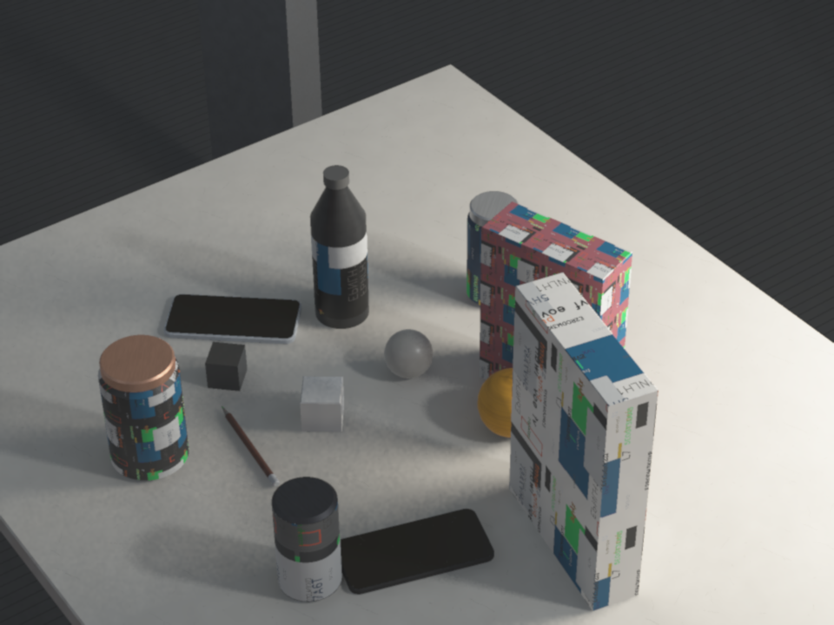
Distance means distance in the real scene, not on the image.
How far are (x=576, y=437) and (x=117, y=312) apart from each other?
700 mm

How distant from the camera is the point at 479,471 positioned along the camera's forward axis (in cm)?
209.1

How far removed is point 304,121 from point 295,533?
5.704 feet

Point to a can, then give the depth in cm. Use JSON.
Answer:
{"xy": [307, 538], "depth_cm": 188.3}

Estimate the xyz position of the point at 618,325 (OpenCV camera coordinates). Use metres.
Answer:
(0.221, 0.015, 2.083)

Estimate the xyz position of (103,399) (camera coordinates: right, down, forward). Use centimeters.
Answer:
(-33.3, 9.3, 202.7)

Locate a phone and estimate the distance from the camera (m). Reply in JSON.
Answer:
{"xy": [233, 319], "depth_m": 2.281}

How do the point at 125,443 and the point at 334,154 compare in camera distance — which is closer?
the point at 125,443

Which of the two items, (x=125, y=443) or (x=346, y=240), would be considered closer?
(x=125, y=443)

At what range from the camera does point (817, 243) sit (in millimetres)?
3821

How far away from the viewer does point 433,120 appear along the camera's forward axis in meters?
2.615

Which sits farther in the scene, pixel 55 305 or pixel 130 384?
pixel 55 305

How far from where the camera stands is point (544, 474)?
1.957m

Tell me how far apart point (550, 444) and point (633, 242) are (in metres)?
0.551

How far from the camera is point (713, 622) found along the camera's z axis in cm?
192.3

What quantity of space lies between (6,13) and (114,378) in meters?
2.730

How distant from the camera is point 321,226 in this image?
7.183ft

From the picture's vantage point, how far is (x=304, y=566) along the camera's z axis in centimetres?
190.9

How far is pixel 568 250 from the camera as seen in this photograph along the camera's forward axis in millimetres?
2037
